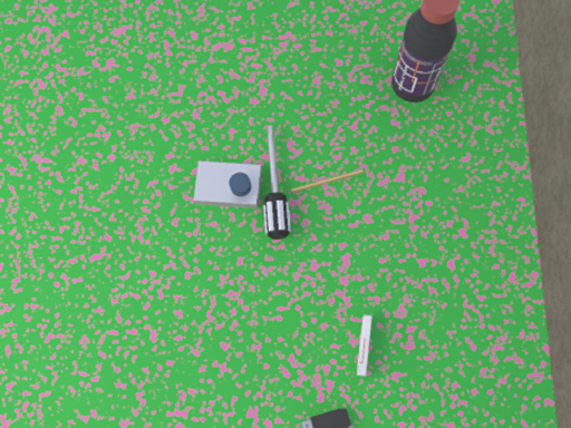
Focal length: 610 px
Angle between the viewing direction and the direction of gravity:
17 degrees
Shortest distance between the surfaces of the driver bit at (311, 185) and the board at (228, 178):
3 centimeters
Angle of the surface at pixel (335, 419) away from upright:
90 degrees
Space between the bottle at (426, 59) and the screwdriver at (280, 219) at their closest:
13 centimeters
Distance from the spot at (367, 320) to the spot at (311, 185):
15 centimeters
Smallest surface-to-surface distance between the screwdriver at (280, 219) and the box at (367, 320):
10 centimeters
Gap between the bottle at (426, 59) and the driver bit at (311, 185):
9 centimeters
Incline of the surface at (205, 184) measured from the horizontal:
0 degrees
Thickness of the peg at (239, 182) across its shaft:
2 centimeters
